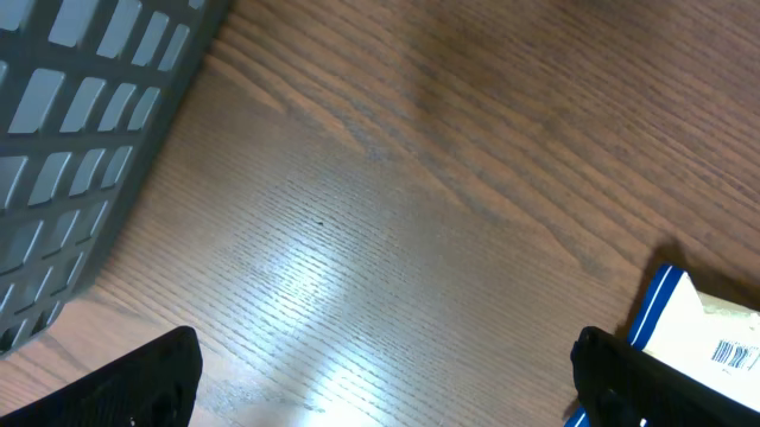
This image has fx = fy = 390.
The in-plane displacement between the gripper axis and the barcode amounts to 23.8 cm right and 12.7 cm down.
The barcode lies ahead of the gripper tips, along the gripper axis, by 12.0 cm.
